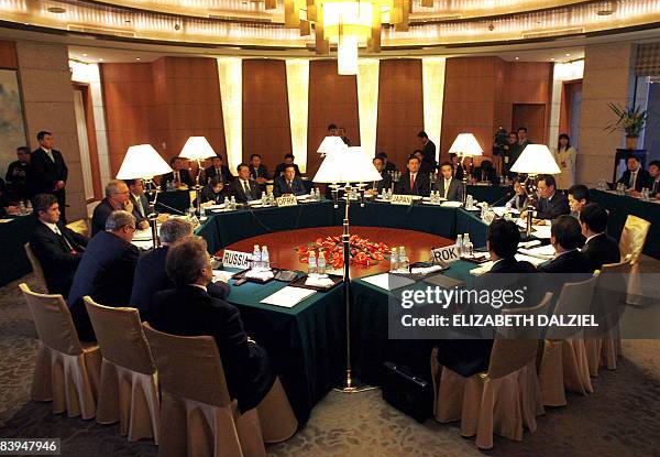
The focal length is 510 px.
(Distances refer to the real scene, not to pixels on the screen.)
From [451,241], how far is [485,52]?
5.71m

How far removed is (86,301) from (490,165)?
7.66 meters

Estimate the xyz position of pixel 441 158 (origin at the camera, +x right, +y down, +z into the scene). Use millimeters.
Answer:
(2439, -1538, 11159)

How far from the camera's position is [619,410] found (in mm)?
3356

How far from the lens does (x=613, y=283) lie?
11.9ft

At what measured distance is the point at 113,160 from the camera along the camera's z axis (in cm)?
1171

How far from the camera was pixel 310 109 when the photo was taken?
36.8 ft

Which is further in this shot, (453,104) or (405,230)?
(453,104)

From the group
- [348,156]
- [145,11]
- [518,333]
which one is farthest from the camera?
[145,11]

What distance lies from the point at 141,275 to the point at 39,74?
22.2ft

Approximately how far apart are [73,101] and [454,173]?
6697 millimetres

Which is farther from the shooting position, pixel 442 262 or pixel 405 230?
pixel 405 230

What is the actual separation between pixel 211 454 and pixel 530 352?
6.21ft

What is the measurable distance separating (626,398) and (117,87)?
11.1 m

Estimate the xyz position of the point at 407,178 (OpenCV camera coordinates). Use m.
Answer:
(1.13, -0.72, 7.43)

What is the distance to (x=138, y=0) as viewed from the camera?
7609mm

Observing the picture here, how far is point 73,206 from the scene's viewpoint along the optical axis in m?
8.85

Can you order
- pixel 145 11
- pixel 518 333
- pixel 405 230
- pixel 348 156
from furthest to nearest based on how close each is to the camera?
1. pixel 145 11
2. pixel 405 230
3. pixel 348 156
4. pixel 518 333

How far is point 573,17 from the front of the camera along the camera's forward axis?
8.03 m

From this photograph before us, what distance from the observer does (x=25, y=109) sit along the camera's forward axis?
796cm

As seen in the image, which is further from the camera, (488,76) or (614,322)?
(488,76)

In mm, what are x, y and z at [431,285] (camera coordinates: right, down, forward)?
(691, 388, 3466)

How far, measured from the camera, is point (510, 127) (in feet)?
40.6
